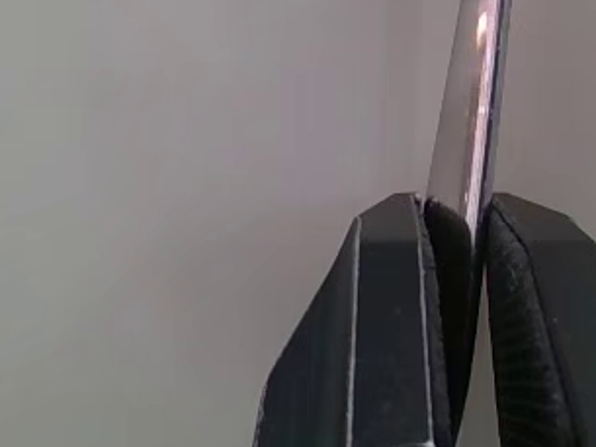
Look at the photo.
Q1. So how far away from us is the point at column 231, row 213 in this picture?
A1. I'd estimate 0.10m.

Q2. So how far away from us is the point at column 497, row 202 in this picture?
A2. I'd estimate 0.09m.

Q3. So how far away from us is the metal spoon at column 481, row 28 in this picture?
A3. I'd estimate 0.10m.

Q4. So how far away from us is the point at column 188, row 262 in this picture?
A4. I'd estimate 0.10m.

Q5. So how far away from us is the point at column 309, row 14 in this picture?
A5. I'd estimate 0.11m.

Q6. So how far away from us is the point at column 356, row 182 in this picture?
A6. I'd estimate 0.10m.

